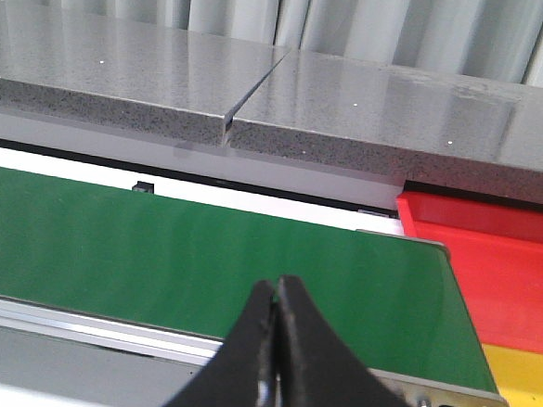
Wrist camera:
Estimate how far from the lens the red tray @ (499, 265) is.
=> Approx. 49.8 centimeters
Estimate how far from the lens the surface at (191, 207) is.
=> Approx. 38.5 centimeters
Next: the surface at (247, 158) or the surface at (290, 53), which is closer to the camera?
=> The surface at (247, 158)
